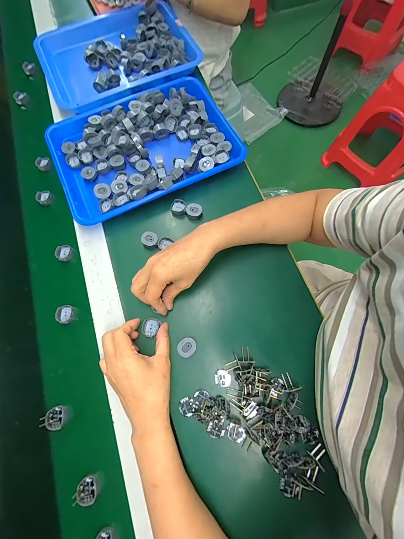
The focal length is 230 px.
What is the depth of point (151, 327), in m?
0.35
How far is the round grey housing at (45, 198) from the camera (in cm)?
44.0
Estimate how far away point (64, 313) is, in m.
0.37
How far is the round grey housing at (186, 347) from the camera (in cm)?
34.1
